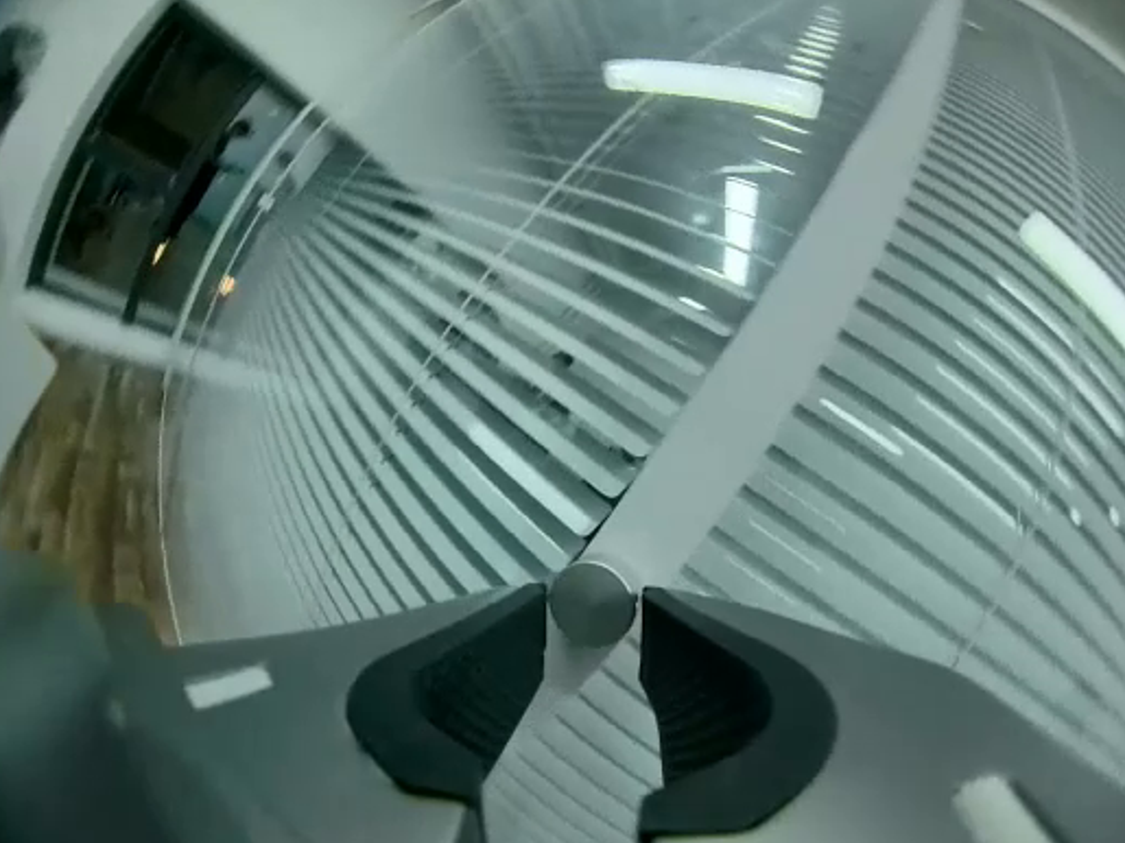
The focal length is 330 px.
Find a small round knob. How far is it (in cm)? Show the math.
Pixel: (593, 599)
Edge pixels: (559, 573), (623, 637)
Size in pixels = √((623 − 559)² + (637 − 573)²) = 91 px
Real size ≈ 2.6 cm
Depth = focal length × real size / size in pixels = 330 × 2.6 / 91 = 9.4 cm
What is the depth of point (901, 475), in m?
0.11
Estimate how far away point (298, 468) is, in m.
0.24
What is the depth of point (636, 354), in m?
0.16
